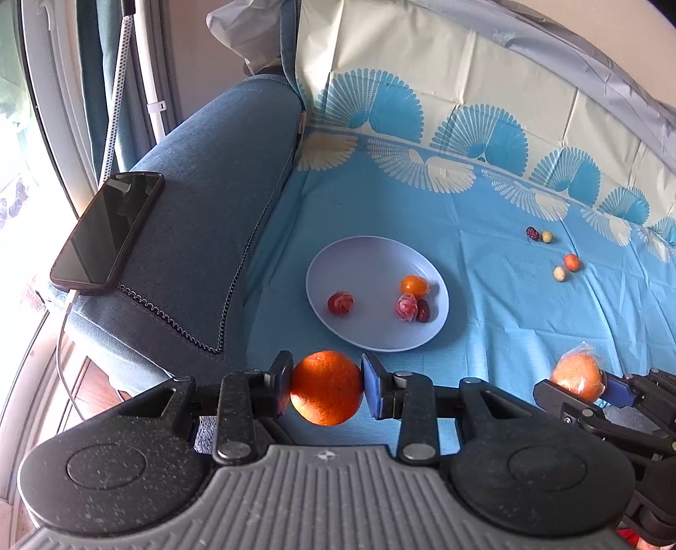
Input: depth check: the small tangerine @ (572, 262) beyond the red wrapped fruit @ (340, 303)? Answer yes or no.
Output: yes
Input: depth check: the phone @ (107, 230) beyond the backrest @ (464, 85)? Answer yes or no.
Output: no
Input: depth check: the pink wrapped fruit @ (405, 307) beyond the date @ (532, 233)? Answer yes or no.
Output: no
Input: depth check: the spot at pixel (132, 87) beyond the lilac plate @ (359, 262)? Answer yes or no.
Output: yes
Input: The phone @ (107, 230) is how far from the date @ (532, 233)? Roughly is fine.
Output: around 70 cm
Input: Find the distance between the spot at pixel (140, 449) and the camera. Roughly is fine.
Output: around 5 cm
